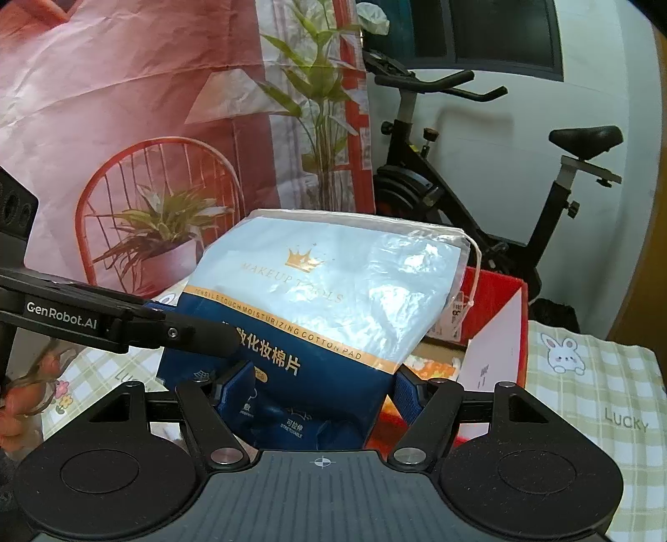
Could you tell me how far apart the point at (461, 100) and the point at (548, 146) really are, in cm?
39.7 centimeters
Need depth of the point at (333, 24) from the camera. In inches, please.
About 26.7 inches.
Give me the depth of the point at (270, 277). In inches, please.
That's 6.3 inches.
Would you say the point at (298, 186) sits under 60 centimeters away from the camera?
No
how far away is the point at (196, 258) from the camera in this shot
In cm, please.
The point at (196, 258) sits about 71.0 centimeters away.
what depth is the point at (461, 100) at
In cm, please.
I'd say 98.9 centimeters.
